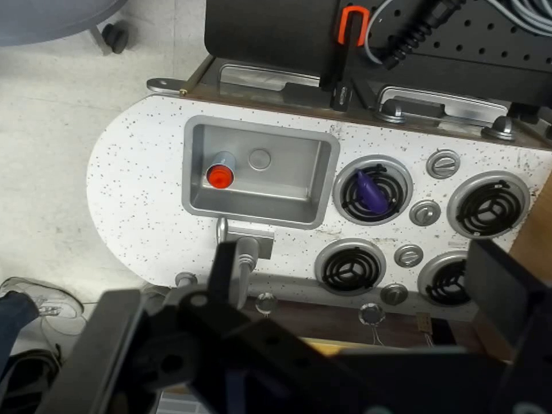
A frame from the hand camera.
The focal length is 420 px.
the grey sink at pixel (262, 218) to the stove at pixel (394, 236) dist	24.5 cm.
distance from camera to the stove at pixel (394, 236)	77.1 cm.
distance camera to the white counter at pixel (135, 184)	73.8 cm.
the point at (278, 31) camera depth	48.9 cm.
